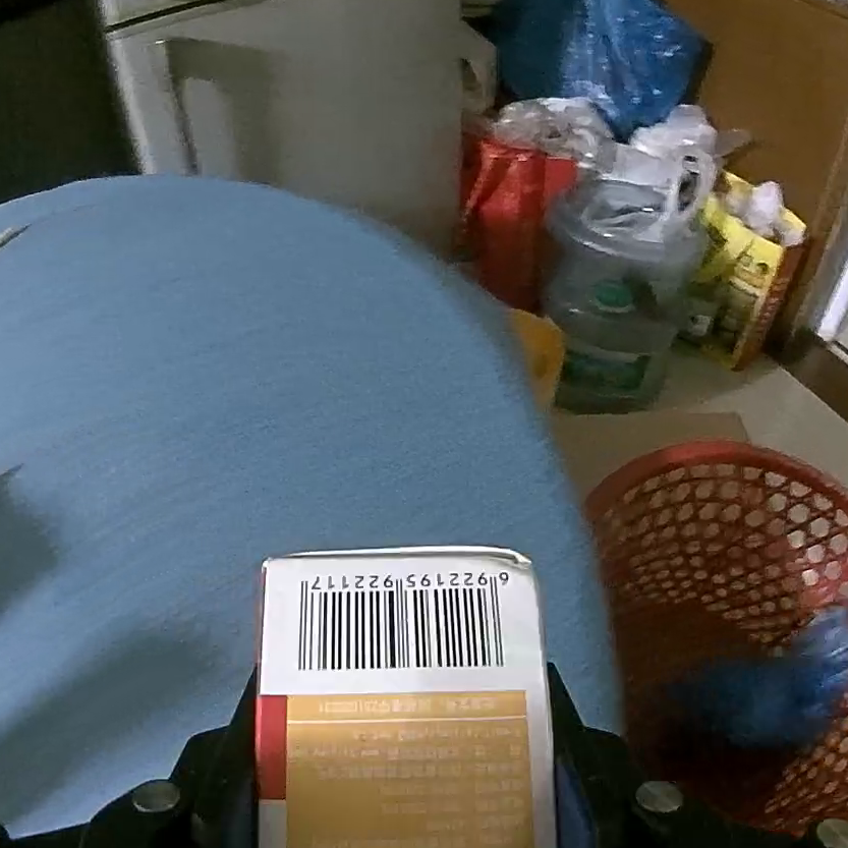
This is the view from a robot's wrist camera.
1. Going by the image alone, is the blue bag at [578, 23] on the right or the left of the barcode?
Right.
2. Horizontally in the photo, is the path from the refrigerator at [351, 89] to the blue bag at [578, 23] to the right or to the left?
Right.
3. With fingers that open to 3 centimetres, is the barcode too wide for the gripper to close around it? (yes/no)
No.
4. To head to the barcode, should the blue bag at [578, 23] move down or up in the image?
Down.
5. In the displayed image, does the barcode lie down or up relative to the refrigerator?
Down.
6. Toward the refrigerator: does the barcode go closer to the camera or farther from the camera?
Farther.
